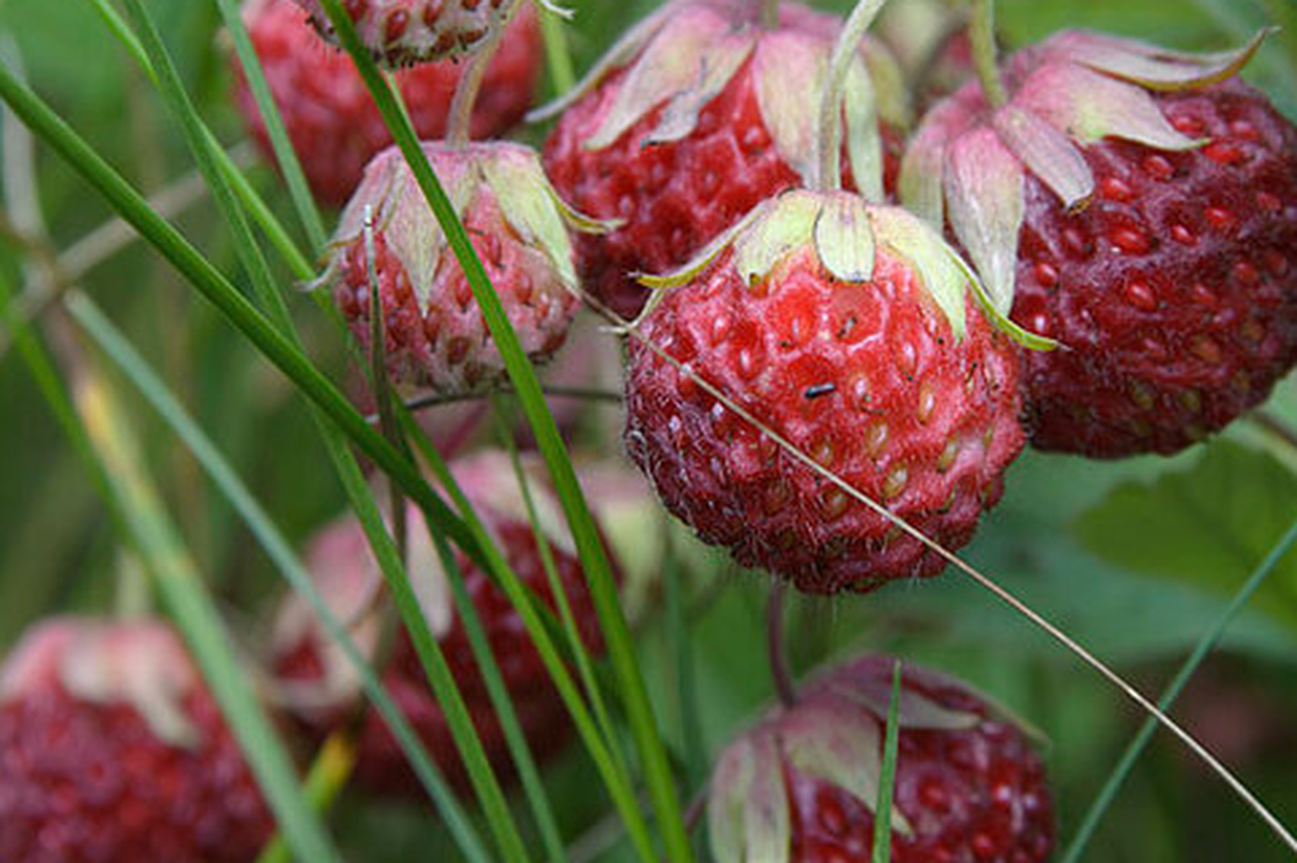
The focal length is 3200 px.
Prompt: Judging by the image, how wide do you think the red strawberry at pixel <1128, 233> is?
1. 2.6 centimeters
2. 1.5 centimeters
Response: 2.

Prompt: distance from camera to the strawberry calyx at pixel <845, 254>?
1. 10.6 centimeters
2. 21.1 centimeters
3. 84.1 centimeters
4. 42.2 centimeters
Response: 1.

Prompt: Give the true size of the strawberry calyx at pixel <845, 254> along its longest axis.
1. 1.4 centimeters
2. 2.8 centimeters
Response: 1.

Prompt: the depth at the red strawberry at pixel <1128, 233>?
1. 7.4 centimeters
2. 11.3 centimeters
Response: 2.

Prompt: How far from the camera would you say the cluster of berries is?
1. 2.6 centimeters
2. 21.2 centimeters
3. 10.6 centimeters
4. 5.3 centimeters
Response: 3.

